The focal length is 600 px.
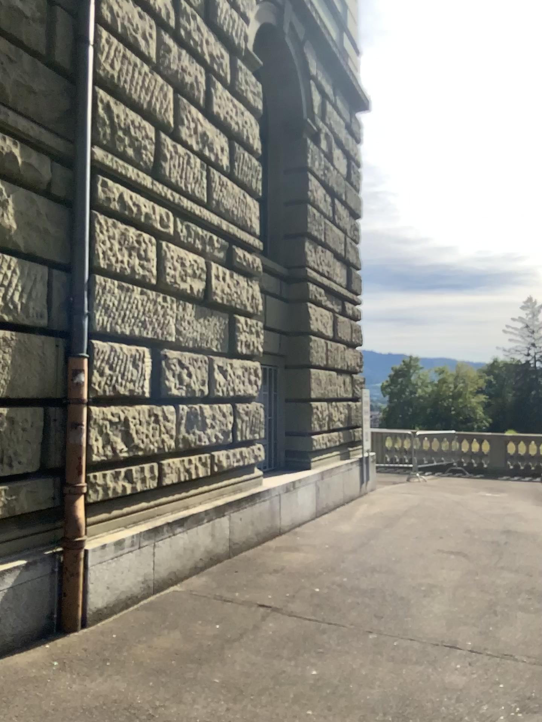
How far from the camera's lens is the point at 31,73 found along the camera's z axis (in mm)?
4293

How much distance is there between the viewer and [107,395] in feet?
15.5

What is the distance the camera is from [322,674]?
3.60 m

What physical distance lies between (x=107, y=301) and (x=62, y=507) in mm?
1632

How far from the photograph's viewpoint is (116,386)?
4.82 metres

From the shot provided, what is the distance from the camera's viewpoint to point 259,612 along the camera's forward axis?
14.8ft

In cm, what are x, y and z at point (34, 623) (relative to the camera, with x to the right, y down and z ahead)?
(-156, 179, 394)

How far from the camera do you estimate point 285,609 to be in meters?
4.57

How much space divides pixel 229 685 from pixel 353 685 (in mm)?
723

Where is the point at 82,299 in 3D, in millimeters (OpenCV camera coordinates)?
(-1424, -411, 4516)

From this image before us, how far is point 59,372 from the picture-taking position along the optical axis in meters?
4.32

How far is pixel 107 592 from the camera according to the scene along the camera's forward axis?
439cm

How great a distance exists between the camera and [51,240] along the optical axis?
14.3 ft

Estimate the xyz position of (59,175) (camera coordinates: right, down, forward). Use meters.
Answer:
(-1.60, -1.36, 4.53)

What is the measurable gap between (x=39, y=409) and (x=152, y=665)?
72.5 inches
